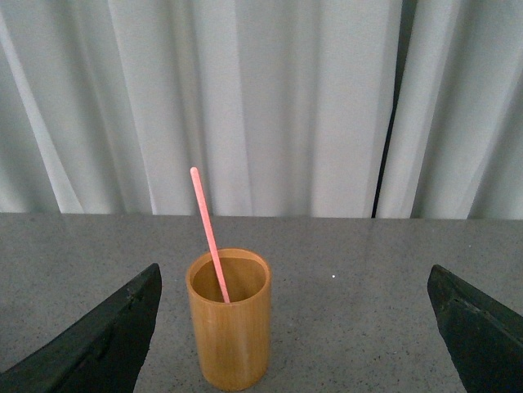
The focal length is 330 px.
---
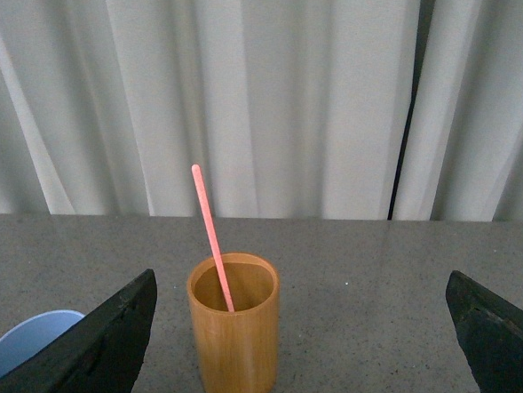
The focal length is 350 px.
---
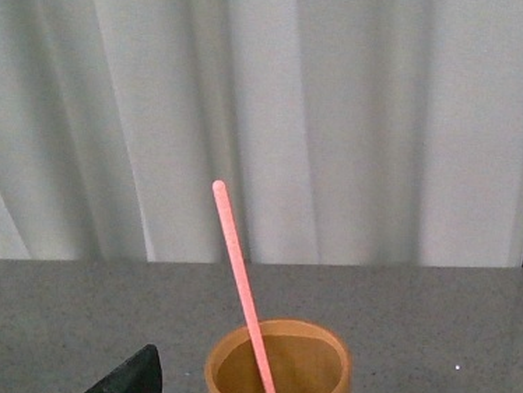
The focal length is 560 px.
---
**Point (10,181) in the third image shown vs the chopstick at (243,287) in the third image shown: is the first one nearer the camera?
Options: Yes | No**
No

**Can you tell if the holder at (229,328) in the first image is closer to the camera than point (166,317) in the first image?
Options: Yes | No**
Yes

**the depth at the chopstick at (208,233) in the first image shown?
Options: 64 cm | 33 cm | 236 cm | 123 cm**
33 cm

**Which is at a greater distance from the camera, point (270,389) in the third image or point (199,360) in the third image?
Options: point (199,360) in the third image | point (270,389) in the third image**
point (199,360) in the third image

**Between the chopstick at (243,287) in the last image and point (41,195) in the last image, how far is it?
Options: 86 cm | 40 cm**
40 cm

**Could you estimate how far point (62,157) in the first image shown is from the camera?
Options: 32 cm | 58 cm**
58 cm

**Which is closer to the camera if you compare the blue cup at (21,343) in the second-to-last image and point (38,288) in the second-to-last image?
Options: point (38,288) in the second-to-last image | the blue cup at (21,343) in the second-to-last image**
the blue cup at (21,343) in the second-to-last image

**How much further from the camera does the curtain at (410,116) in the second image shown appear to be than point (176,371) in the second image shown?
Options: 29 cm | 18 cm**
18 cm

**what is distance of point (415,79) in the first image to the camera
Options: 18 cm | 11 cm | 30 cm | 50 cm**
50 cm

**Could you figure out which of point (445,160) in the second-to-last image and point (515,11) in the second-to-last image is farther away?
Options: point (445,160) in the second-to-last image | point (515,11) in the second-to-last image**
point (445,160) in the second-to-last image

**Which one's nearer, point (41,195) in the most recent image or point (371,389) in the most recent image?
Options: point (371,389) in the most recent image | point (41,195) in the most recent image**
point (371,389) in the most recent image

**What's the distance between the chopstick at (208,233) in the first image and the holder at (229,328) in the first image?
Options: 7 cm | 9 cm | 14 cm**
9 cm

